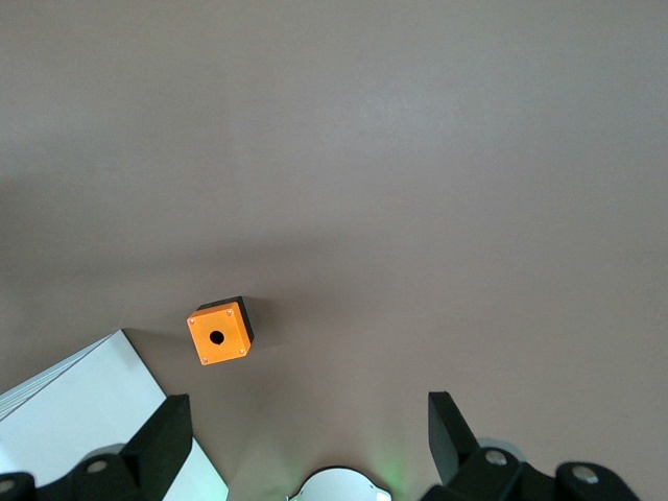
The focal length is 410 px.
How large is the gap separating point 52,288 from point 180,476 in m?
0.362

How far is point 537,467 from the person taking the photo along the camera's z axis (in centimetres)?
71.6

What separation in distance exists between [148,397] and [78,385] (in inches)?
5.37

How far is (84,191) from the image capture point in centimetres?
61.7

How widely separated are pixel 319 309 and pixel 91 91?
1.551 feet

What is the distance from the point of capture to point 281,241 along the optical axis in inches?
24.89

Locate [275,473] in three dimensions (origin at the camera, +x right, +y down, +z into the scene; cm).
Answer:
(-11.0, 39.8, 72.1)

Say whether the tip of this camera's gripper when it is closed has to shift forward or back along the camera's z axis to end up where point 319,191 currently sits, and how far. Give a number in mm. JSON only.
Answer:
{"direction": "forward", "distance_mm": 452}

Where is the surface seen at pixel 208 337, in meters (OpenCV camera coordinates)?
(-0.191, 0.127, 0.600)

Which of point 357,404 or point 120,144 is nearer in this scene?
point 120,144

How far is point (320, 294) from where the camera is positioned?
2.133ft

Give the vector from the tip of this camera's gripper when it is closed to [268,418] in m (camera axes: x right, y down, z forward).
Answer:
(-0.107, 0.228, 0.534)

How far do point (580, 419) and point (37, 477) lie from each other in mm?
788

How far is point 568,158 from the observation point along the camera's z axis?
0.603 m

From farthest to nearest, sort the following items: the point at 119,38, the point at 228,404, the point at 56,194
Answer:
the point at 228,404
the point at 56,194
the point at 119,38

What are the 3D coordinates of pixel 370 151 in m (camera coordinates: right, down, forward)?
(0.050, -0.150, 0.603)

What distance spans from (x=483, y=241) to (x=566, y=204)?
0.449 feet

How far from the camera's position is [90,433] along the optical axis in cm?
50.1

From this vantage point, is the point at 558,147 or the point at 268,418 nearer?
the point at 558,147

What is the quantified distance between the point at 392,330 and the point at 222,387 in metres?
0.305

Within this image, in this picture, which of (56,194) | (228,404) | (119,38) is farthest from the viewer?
(228,404)

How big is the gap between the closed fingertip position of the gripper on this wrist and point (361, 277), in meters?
0.483

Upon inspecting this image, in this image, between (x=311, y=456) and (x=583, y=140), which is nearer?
(x=583, y=140)

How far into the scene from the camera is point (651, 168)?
60.5 centimetres

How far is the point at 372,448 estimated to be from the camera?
709 millimetres

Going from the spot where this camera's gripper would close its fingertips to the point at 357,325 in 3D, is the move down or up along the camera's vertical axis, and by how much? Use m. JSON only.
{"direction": "down", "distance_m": 0.059}

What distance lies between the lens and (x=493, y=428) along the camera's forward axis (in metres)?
0.699
